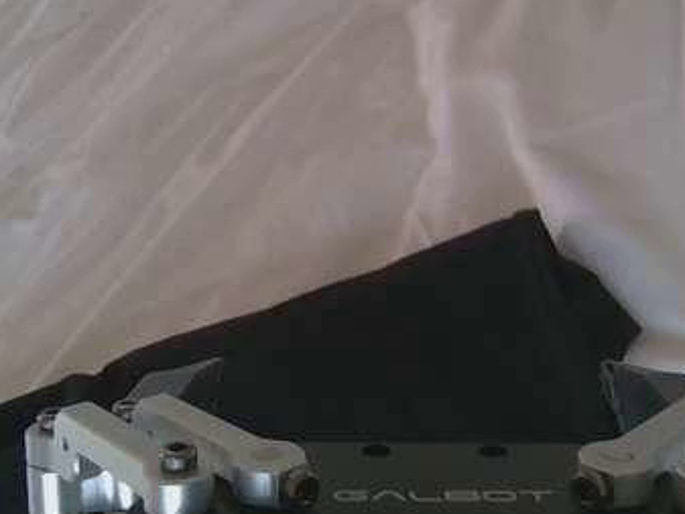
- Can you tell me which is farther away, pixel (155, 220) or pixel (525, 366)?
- pixel (155, 220)
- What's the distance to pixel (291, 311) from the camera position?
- 35.0 cm
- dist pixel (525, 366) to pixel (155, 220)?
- 28.6 cm
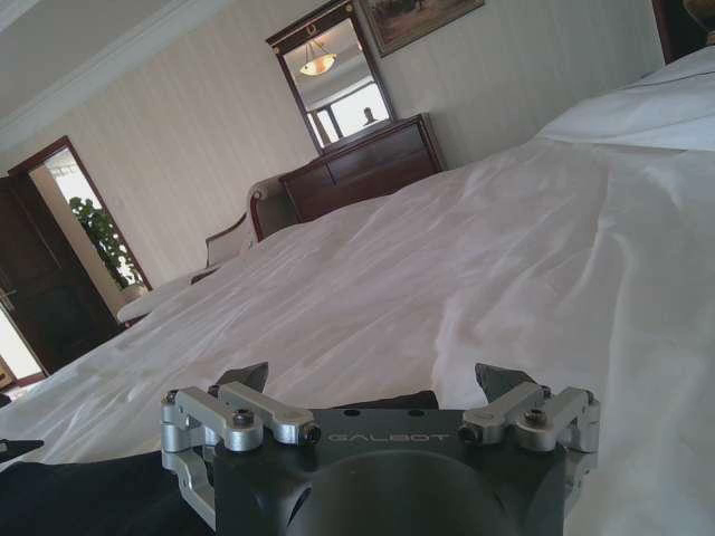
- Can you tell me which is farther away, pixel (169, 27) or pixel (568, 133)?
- pixel (169, 27)
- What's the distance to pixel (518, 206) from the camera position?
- 69.7 cm
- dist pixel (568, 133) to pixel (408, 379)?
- 104.5 cm
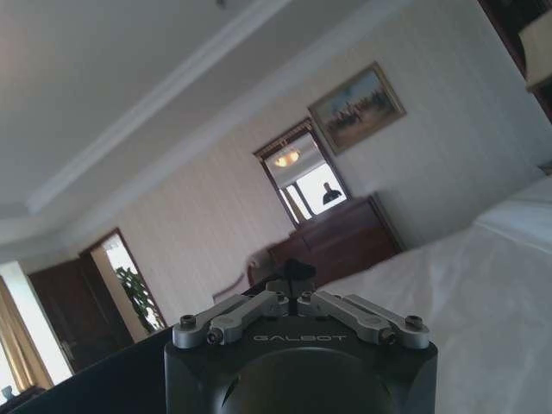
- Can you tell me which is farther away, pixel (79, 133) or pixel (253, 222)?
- pixel (253, 222)
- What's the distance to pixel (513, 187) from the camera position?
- 296.8 cm
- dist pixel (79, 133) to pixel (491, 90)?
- 366.3 cm
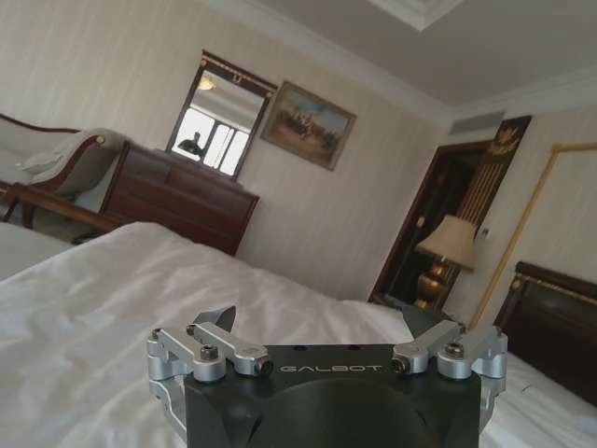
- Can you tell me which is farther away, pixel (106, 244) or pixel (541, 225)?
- pixel (541, 225)
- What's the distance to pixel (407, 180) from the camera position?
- 385.1 cm
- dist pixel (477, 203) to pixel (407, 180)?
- 105.3 cm
